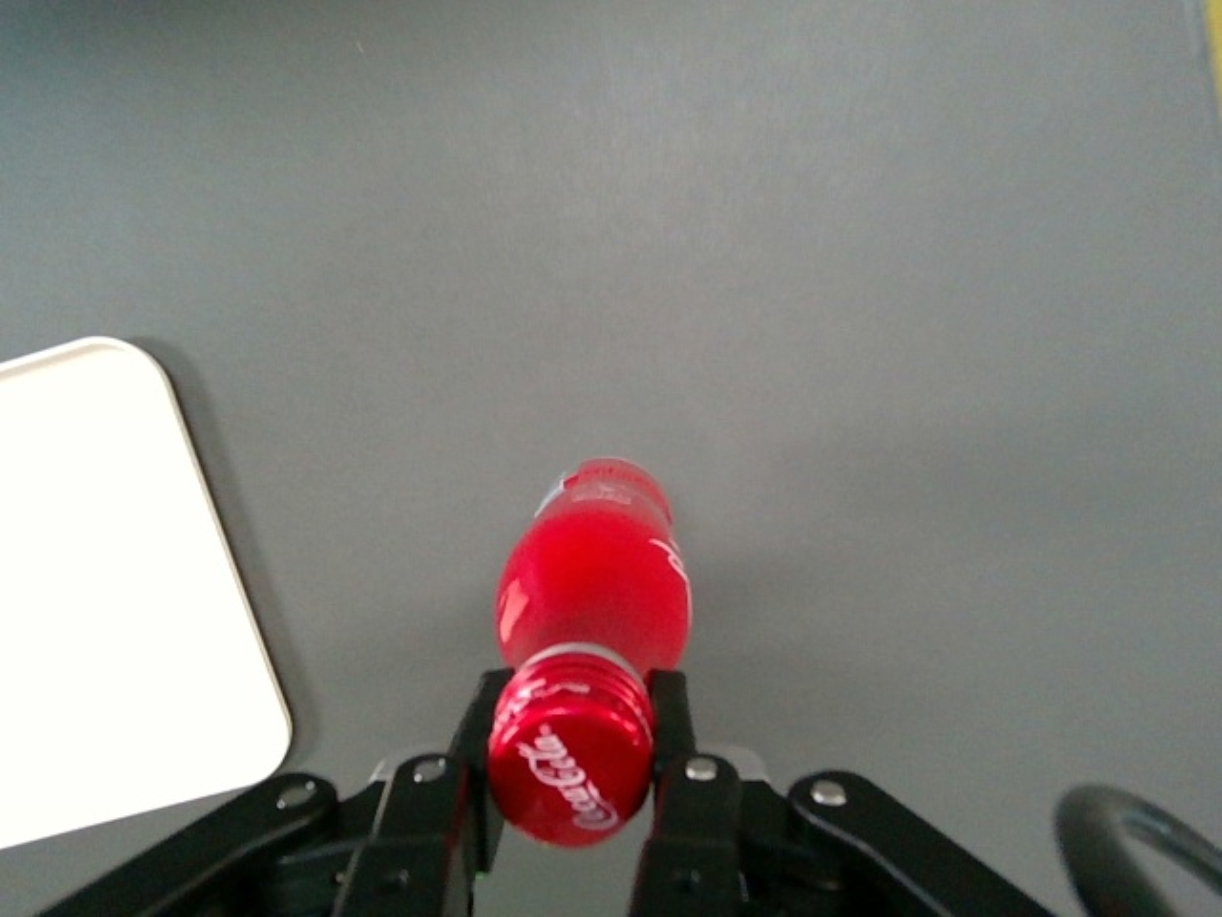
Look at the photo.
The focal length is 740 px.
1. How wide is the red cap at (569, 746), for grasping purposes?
26 millimetres.
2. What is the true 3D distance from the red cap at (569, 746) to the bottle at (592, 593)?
48 millimetres.
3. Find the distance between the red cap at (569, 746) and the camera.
113 millimetres.
